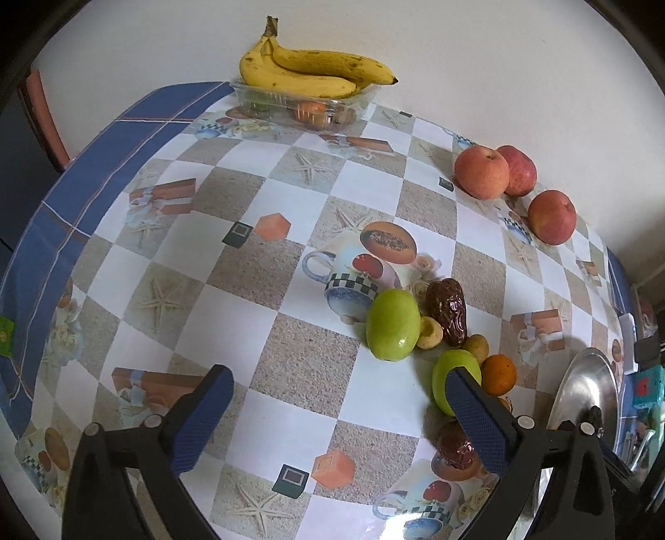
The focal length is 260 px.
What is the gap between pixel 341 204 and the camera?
9.13 inches

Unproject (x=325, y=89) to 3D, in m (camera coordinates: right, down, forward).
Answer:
(-0.014, -0.241, 0.232)

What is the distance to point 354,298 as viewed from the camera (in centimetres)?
20.1

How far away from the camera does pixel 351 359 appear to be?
18.3 centimetres

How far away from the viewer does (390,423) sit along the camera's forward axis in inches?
6.59

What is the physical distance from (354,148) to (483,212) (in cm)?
17.5

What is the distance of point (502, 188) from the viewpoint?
0.792 ft

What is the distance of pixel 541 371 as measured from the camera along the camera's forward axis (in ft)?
0.648

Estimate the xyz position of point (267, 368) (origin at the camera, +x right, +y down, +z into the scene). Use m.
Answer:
(-0.049, 0.054, 0.172)

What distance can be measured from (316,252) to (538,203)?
0.998ft

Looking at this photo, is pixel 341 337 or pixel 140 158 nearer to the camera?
pixel 341 337

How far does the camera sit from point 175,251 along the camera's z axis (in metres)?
0.193

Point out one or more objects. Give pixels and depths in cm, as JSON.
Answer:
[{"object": "table", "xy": [266, 270], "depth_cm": 19.9}, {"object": "banana tray", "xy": [304, 106], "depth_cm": 24.9}]

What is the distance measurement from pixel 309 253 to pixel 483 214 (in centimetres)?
21.3

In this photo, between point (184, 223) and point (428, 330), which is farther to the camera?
point (184, 223)

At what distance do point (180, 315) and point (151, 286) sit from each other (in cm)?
4.4

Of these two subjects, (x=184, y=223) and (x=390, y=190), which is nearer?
(x=184, y=223)

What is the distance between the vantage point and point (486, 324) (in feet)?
0.683
